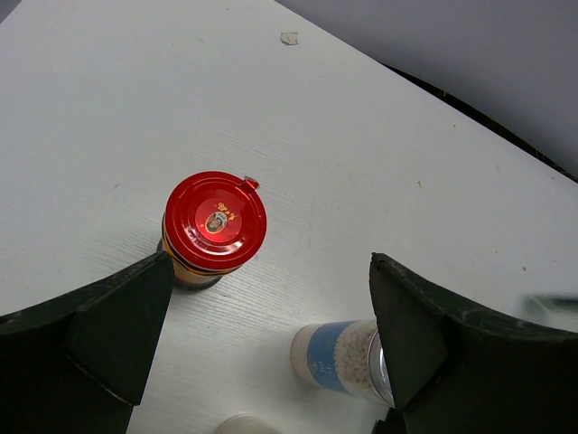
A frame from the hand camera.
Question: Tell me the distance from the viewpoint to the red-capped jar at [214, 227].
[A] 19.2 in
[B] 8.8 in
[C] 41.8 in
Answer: B

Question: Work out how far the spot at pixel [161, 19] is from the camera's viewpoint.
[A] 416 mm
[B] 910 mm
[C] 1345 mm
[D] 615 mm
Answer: A

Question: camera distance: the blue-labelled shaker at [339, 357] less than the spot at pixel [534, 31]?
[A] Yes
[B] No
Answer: A

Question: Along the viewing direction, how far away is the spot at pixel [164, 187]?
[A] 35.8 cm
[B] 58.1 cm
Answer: A

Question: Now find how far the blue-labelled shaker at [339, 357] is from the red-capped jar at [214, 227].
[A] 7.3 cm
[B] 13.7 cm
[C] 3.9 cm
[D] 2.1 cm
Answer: B

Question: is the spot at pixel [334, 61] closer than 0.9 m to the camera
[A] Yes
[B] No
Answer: A

